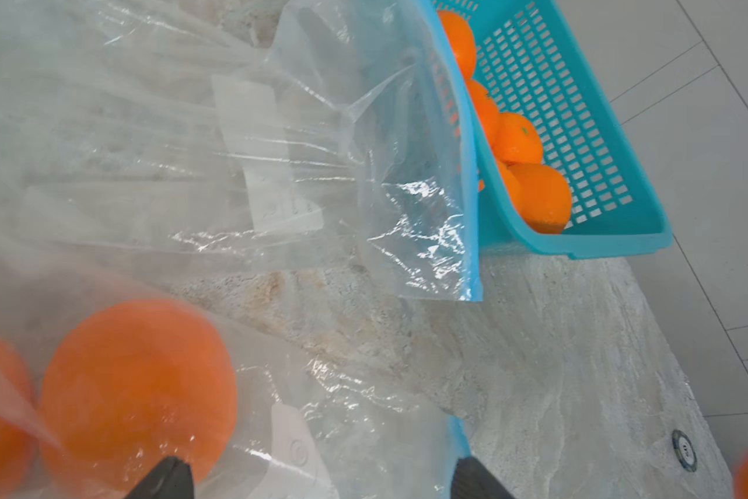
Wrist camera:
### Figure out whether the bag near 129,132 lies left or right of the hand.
Left

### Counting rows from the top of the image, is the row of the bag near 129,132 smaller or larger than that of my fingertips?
Smaller

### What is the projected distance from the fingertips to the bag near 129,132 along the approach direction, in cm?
18.4 centimeters

